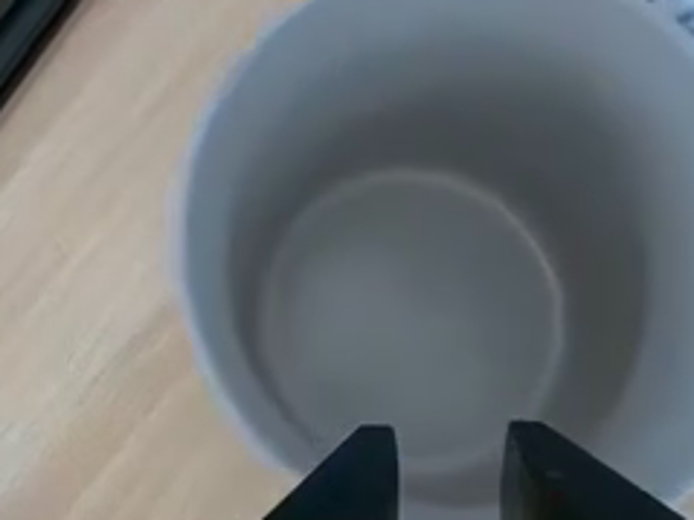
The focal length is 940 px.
What's the depth to the spot at pixel column 207, row 460? 9.0 in.
What's the range from the camera to the spot at pixel column 492, row 228? 9.4 in.
Estimate how far the spot at pixel column 207, row 460 lies from the spot at pixel column 468, row 466 in the physical scene. 2.5 in.
What's the 3D distance the spot at pixel column 178, row 315 to the spot at pixel column 24, row 132? 7.6 in.
Give an estimate of the distance between the spot at pixel column 402, row 411 and the spot at pixel column 492, row 228. 2.0 in.
What's the z-distance of the spot at pixel column 24, row 132 from the camera? 15.4 in.
Estimate the camera's range to the spot at pixel column 468, row 466. 9.0 in.
Give the depth of the spot at pixel column 402, row 411 relative to the camera. 9.2 in.
